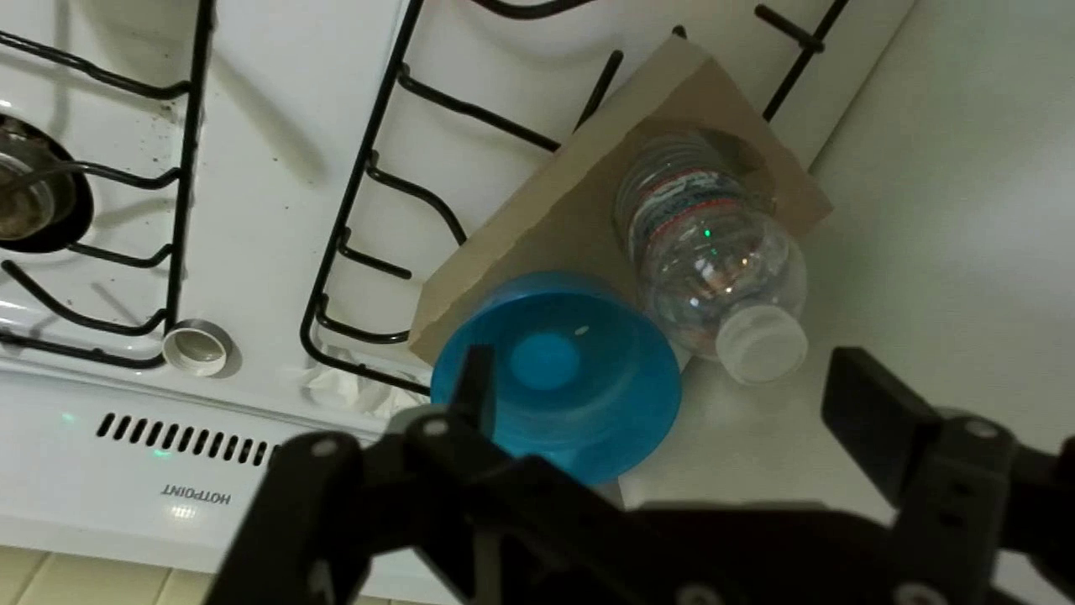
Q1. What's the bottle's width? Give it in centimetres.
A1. Looks like 6.5 cm.

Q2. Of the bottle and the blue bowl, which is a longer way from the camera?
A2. That's the blue bowl.

